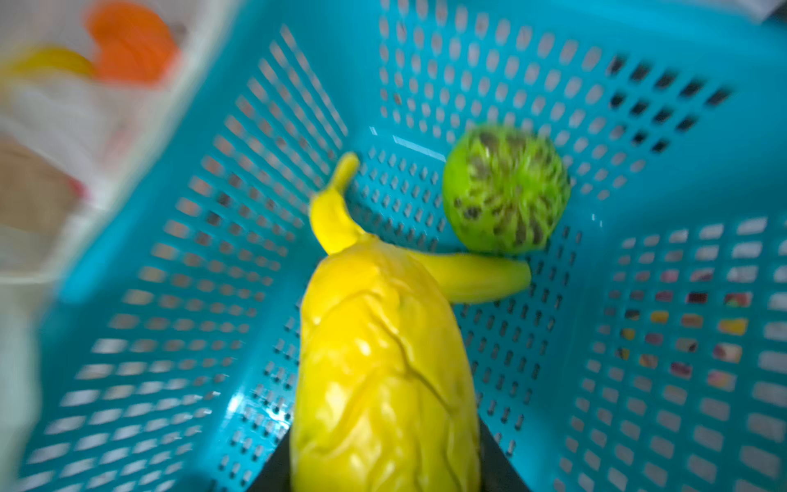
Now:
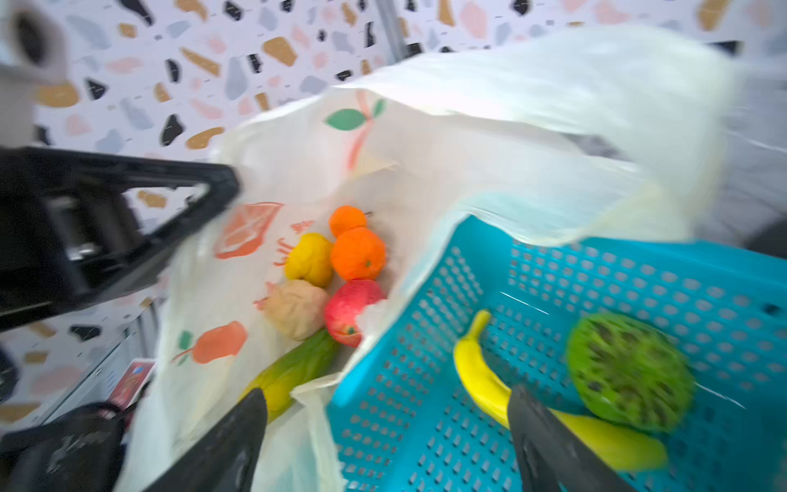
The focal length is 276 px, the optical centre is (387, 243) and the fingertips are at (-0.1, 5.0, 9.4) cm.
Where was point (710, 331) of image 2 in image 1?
[590, 133]
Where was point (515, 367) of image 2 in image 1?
[388, 219]
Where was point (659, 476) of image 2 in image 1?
[522, 296]
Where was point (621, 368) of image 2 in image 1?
[502, 183]
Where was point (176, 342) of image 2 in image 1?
out of view
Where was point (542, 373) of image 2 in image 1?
[417, 221]
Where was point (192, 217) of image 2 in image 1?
out of view
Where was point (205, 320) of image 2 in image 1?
out of view
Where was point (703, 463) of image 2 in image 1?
[556, 276]
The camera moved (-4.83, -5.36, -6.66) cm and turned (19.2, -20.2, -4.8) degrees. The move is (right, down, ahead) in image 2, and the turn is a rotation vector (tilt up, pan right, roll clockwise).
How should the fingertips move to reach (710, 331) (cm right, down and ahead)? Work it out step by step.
Match in image 1: (590, 133)
Lens distortion: small, but non-square pixels can throw off triangulation
Depth by eye ~ 17.9 cm
Right of the camera ~ 21.1 cm
Down from the camera ~ 5.4 cm
From the fingertips = (right, down, depth) - fingertips = (21.1, 5.4, 17.9) - (-0.1, 5.0, 9.4) = (21.2, 0.4, 8.5) cm
Between the fingers? no
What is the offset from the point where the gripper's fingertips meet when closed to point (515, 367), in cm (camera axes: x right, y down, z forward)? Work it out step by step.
Match in image 1: (388, 219)
Lens distortion: small, but non-square pixels can throw off triangulation
Depth by eye ~ 25.5 cm
Right of the camera ~ 11.8 cm
Down from the camera ~ 10.7 cm
From the fingertips = (right, down, depth) - fingertips = (11.8, 10.7, 25.5) - (-0.1, 5.0, 9.4) = (11.9, 5.7, 16.1) cm
Between the fingers? no
